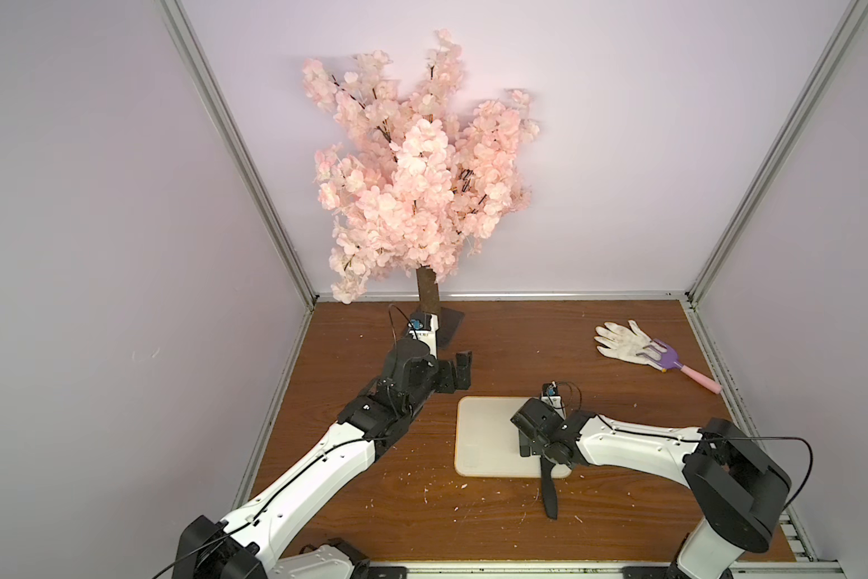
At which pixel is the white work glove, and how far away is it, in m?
(615, 340), 1.123 m
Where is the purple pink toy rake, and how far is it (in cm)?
(669, 361), 106.5 cm
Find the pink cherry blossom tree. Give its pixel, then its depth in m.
(410, 212), 0.659 m
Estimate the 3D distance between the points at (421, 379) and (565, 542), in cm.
46.9
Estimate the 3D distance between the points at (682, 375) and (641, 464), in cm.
58.5
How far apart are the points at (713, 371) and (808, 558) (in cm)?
44.1
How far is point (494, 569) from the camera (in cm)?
78.1
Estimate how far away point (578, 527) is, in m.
0.823
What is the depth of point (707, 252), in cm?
115.5
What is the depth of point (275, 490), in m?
0.461
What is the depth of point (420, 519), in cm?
83.4
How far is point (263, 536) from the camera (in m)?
0.420
